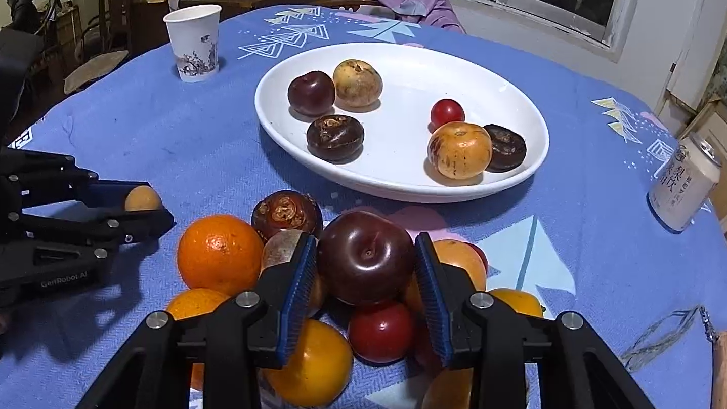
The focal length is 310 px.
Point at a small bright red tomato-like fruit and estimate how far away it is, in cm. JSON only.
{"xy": [379, 330], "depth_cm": 11.5}
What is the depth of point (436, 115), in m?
0.251
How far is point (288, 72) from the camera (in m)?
0.293
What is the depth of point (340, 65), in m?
0.271
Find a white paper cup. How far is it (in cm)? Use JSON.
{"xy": [191, 26], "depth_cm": 28.0}
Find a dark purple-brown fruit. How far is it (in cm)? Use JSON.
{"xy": [365, 254], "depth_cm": 11.1}
